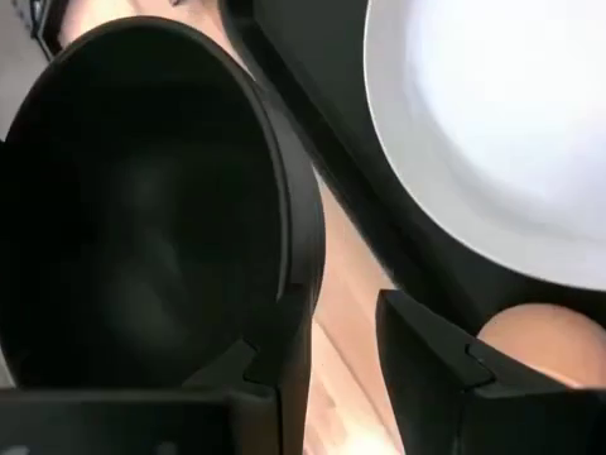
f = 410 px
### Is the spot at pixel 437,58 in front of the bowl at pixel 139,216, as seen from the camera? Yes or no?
No

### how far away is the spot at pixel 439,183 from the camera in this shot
Looks like 25.8 centimeters.

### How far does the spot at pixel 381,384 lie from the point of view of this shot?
I'd estimate 34.4 centimeters.

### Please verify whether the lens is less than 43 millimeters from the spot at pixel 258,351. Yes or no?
No

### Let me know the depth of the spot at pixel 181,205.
Estimated at 18.9 centimeters.

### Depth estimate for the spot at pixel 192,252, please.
Roughly 18.9 centimeters.

